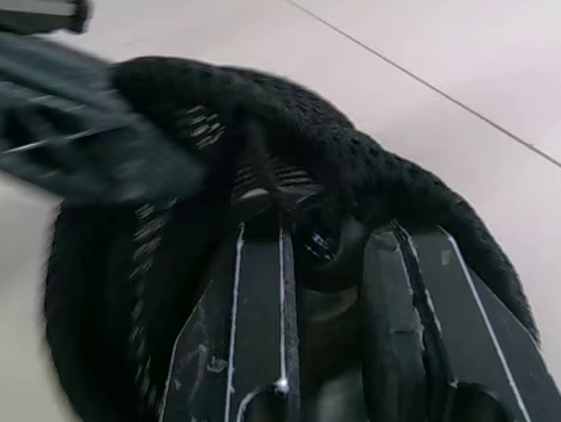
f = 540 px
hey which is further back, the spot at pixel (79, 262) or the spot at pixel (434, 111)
The farther one is the spot at pixel (434, 111).

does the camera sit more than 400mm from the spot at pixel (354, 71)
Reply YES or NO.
NO

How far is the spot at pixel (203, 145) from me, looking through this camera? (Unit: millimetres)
I'd estimate 101mm.

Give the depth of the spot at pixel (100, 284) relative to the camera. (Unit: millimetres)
Depth: 111mm.

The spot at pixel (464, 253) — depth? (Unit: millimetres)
The spot at pixel (464, 253) sits about 89mm away.

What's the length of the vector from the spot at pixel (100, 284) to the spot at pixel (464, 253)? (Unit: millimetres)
The distance is about 72mm.

